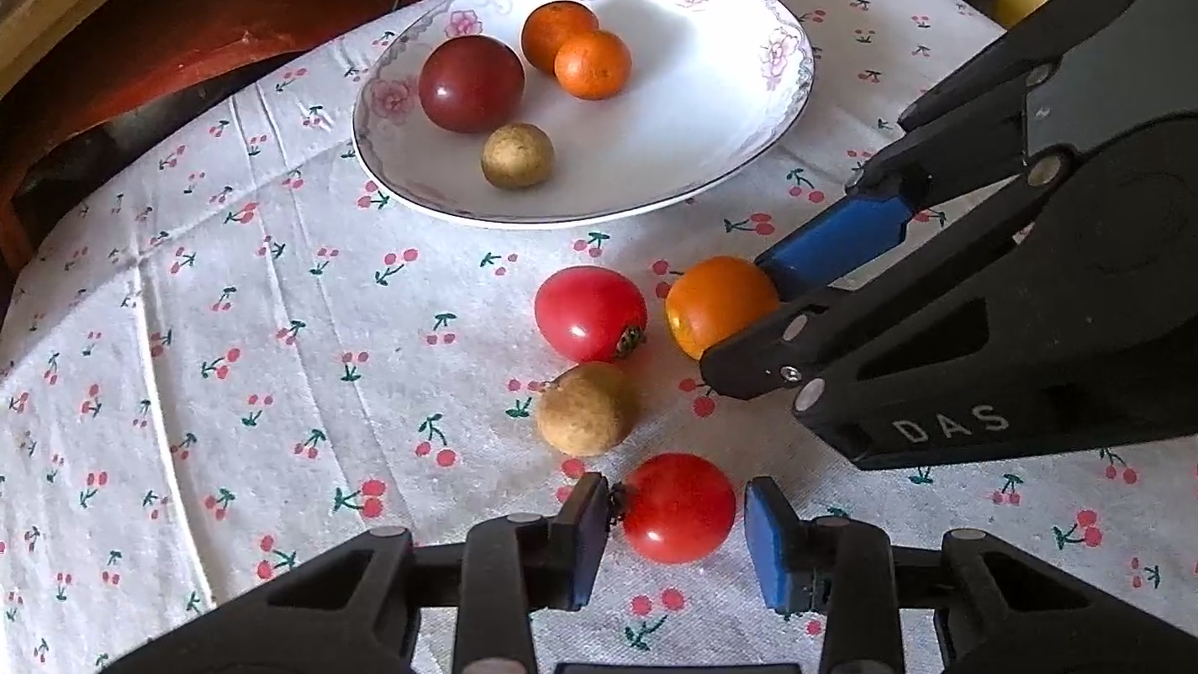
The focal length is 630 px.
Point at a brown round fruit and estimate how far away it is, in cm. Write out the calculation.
Location: (583, 408)
Edges: (545, 442), (629, 379)
Size in pixels = √((629 − 545)² + (442 − 379)²) = 105 px
Actual size ≈ 2.9 cm
Distance from the camera = focal length × actual size / size in pixels = 630 × 2.9 / 105 = 17.4 cm
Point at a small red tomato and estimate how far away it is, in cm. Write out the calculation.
Location: (679, 508)
Edges: (678, 452), (678, 564)
Size in pixels = 564 − 452 = 112 px
Actual size ≈ 2.8 cm
Distance from the camera = focal length × actual size / size in pixels = 630 × 2.8 / 112 = 15.8 cm
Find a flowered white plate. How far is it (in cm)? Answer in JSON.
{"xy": [672, 96], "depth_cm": 24.8}
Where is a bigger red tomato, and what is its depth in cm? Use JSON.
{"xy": [588, 312], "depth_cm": 17.5}
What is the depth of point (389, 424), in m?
0.180
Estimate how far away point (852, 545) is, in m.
0.097
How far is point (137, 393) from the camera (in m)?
0.179
